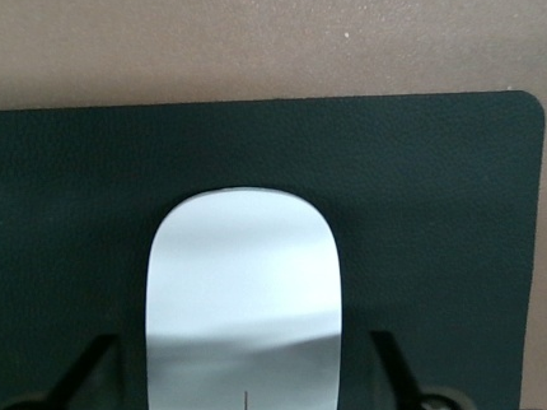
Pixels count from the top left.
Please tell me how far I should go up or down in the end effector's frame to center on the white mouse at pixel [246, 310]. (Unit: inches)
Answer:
Around 0.7 inches up, I think.
